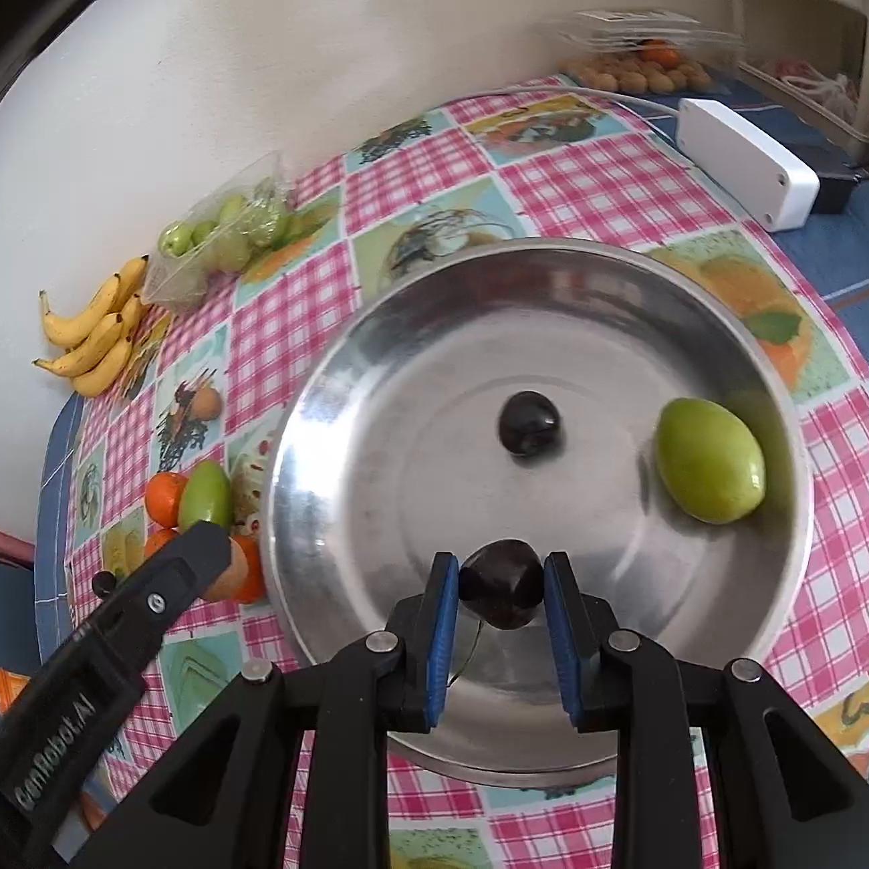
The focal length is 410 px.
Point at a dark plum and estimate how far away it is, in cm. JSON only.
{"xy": [501, 591], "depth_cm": 11.3}
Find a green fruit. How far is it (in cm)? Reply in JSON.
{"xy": [708, 459], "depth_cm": 12.9}
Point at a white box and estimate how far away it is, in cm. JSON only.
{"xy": [745, 160], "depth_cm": 16.7}
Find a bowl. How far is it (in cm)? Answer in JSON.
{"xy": [432, 281], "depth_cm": 19.1}
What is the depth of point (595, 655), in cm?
7.5
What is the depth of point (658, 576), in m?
0.15
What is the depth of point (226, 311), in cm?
29.2
